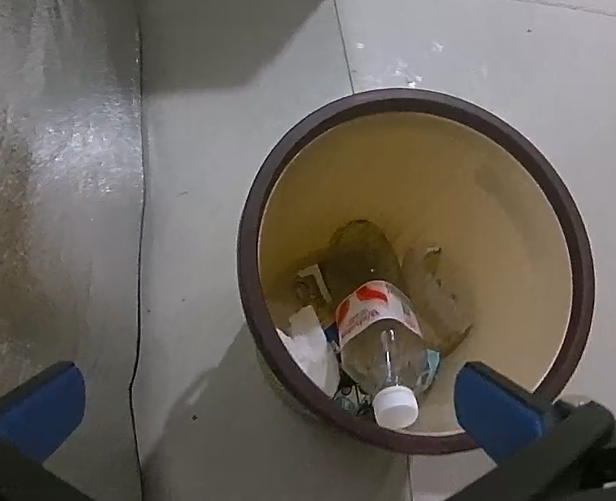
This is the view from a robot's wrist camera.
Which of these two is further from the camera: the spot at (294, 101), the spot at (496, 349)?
The spot at (294, 101).
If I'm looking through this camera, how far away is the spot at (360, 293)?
Maybe 47.2 centimeters.
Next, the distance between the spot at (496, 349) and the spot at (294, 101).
About 39.0 centimeters.
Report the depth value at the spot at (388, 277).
Somewhere near 54.2 centimeters.
